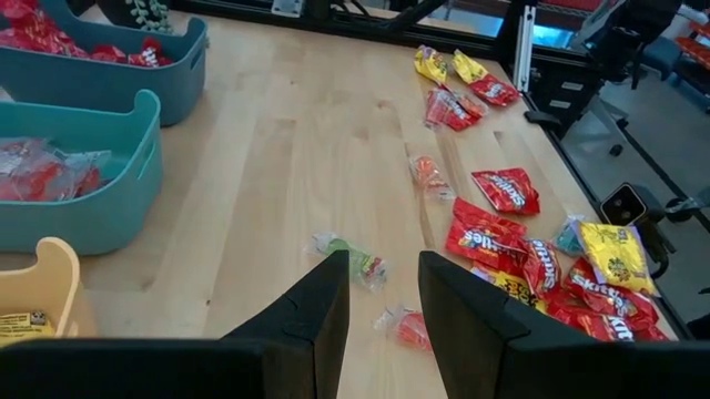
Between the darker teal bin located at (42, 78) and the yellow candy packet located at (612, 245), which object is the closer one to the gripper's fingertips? The yellow candy packet
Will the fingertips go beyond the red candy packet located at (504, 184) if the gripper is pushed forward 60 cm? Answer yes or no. Yes
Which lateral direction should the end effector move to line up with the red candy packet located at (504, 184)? Right
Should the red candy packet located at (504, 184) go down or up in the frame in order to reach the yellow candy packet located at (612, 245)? Down
